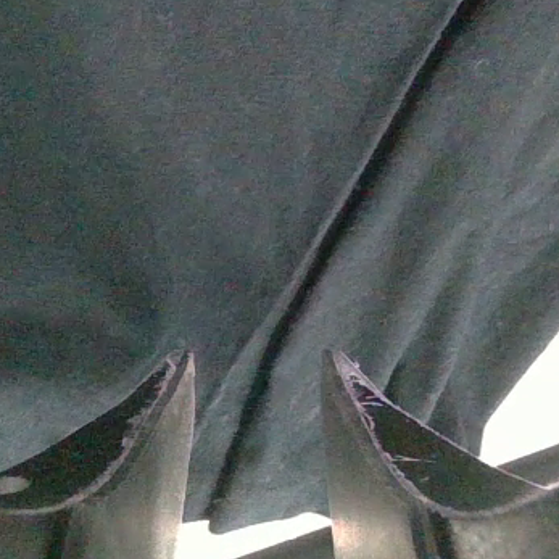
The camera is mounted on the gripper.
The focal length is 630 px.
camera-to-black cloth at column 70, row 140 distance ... 0.120 m
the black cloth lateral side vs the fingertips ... left
